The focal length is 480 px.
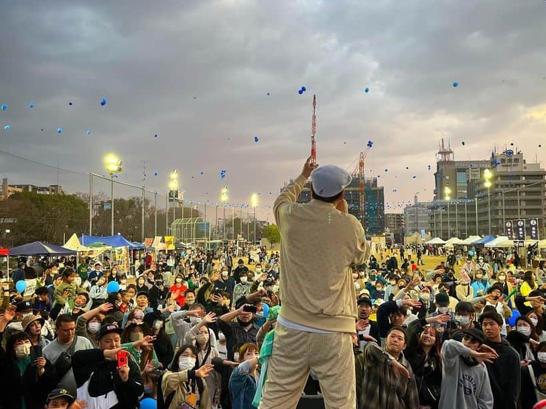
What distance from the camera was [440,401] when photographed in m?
3.87

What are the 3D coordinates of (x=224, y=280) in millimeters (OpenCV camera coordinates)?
(-1426, 2263, 14347)

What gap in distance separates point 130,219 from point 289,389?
4603 cm

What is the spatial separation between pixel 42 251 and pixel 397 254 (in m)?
38.2

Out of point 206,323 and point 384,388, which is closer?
point 384,388

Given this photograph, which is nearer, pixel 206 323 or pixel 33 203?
pixel 206 323

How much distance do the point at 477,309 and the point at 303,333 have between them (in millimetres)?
5795

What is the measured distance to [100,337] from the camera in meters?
4.48

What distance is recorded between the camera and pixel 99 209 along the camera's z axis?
42724 mm

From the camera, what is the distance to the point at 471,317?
5.76m

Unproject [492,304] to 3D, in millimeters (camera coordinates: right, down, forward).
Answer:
(3520, 1612, 7503)

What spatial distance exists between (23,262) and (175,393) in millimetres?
25379

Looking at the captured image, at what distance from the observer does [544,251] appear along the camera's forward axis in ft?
115

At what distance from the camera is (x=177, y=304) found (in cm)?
938

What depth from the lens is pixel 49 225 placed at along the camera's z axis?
123 ft

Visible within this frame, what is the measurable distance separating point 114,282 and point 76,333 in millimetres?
6219

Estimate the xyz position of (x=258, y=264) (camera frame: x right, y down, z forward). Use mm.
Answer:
(-996, 4134, 33151)

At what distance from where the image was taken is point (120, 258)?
2841cm

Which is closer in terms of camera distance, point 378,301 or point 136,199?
point 378,301

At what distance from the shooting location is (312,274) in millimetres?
2558

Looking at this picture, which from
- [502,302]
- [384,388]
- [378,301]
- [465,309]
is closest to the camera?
[384,388]

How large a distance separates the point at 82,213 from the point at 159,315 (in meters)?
42.4

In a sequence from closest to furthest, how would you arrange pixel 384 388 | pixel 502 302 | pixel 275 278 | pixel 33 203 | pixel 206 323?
pixel 384 388 < pixel 206 323 < pixel 502 302 < pixel 275 278 < pixel 33 203
